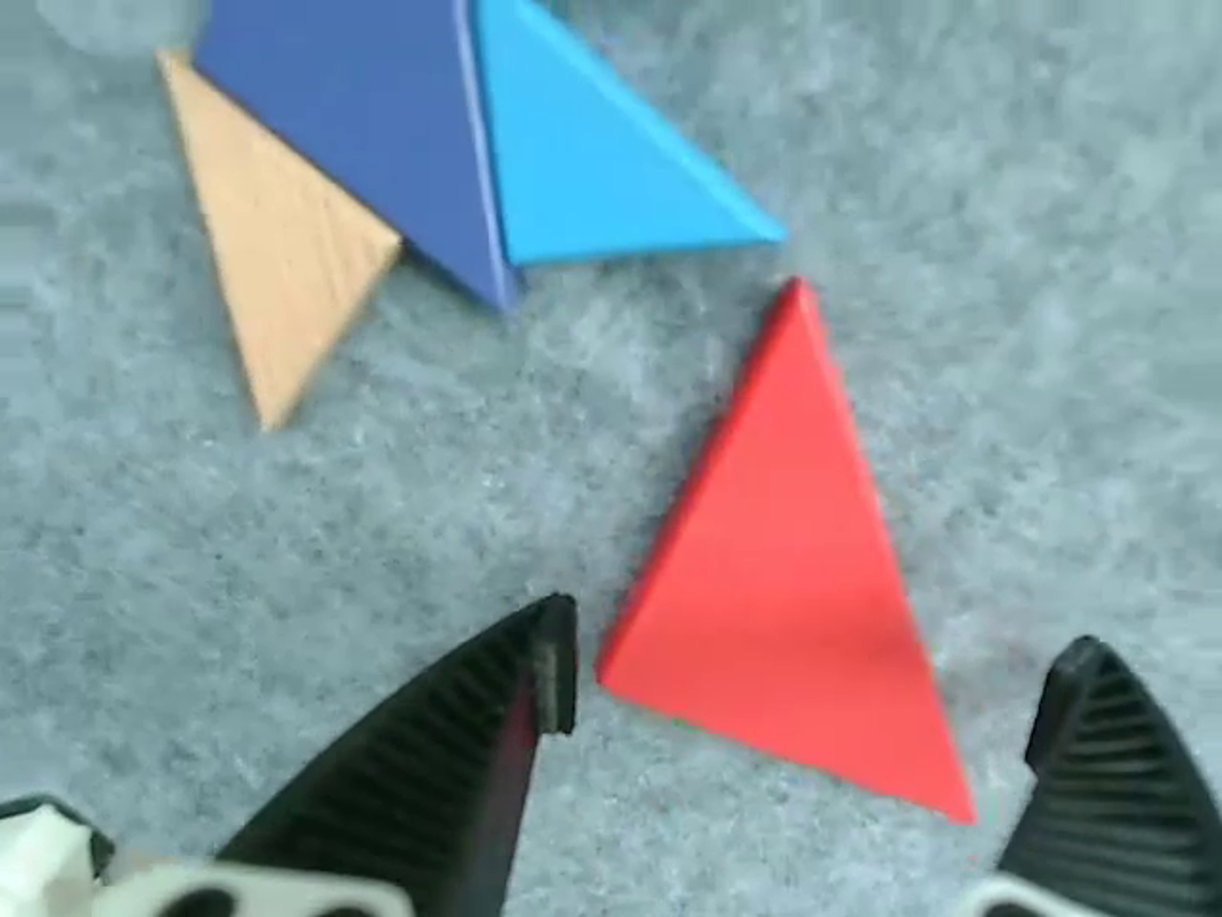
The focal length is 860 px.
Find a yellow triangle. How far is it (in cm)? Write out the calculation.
Pixel: (302, 253)
Edges: (213, 241), (356, 201)
Apparent span = √((356 - 213)² + (241 - 201)²) = 148 px
Real span ≈ 1.9 cm
Distance from the camera = focal length · real span / apparent span = 860 · 1.9 / 148 = 11.0 cm
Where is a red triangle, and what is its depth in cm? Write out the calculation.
Pixel: (766, 631)
Edges: (611, 635), (890, 548)
Apparent span = √((890 - 611)² + (635 - 548)²) = 292 px
Real span ≈ 4.4 cm
Distance from the camera = focal length · real span / apparent span = 860 · 4.4 / 292 = 13.0 cm
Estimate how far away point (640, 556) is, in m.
0.132
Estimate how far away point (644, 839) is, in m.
0.159
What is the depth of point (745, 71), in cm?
10.5
